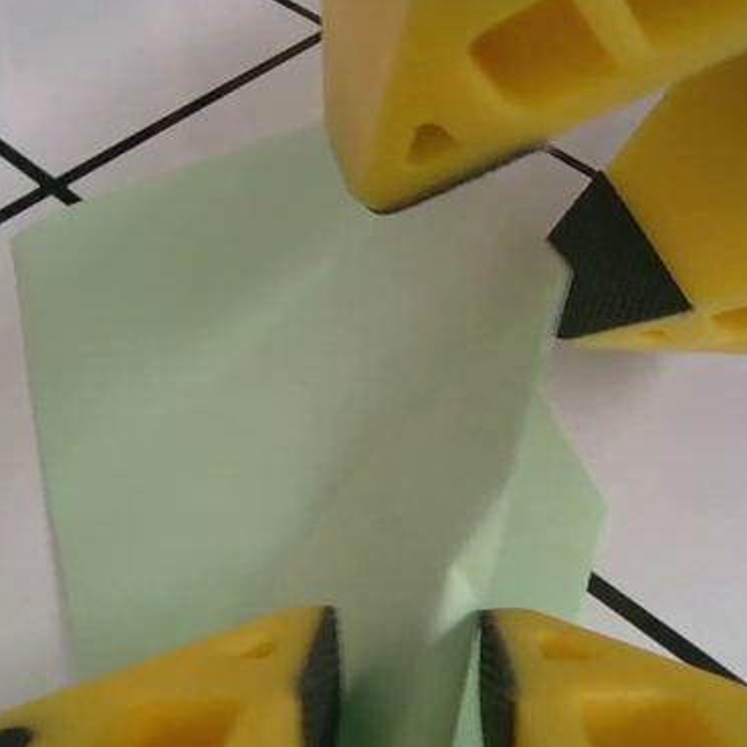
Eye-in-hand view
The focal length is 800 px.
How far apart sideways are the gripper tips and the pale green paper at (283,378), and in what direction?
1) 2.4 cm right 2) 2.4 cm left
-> 2
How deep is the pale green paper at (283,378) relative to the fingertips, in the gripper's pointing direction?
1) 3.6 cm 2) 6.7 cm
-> 2
